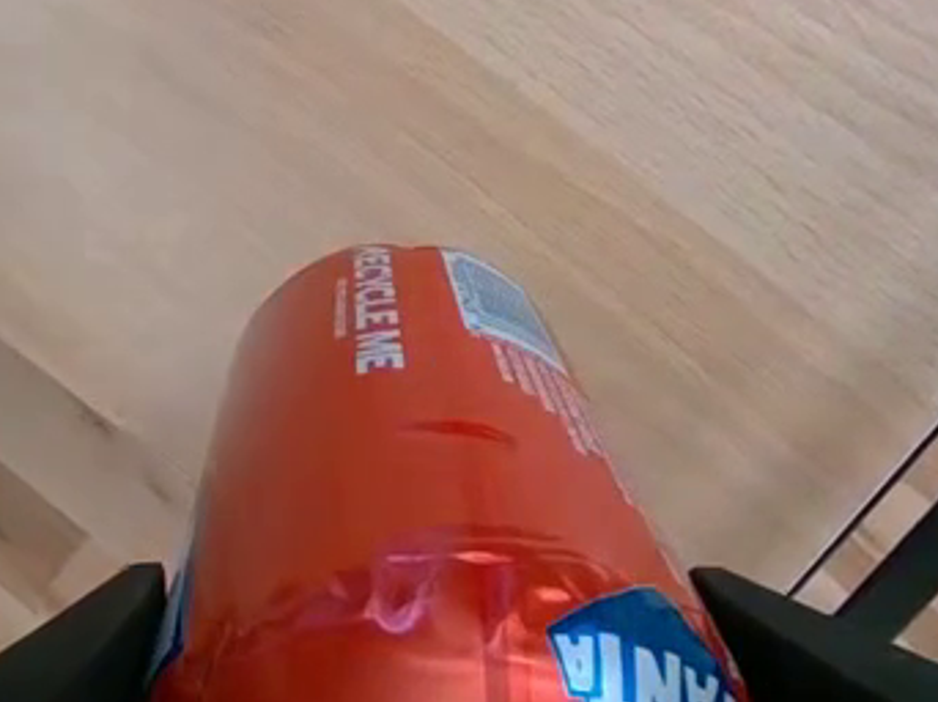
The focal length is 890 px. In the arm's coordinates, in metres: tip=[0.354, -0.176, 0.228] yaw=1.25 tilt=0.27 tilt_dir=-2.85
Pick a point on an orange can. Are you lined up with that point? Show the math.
Orange can: at (431, 645)
Where the gripper would land: (452, 601)
Offset right in the picture ≈ 0.001 m
Offset up in the picture ≈ 0.008 m (as if seen from straight overhead; perspective puts the point's pixel below the landing spot)
Picture right, in the arm's axes = (cos(yaw), sin(yaw)) = (cos(1.25), sin(1.25)) = (0.315, 0.949)
Picture up, in the arm's axes = (-sin(yaw), cos(yaw)) = (-0.949, 0.315)
Move = offset right * picture right + offset up * picture up = 0.001 * (0.315, 0.949) + 0.008 * (-0.949, 0.315) = (-0.007, 0.003) m
Goal = tip + move = (0.354, -0.176) + (-0.007, 0.003) = (0.347, -0.173) m
Length of the move = sqrt((-0.007)^2 + 0.003^2) = 0.008 m
Lined up (within 0.02 m)? 0.008 < 0.02, so yes
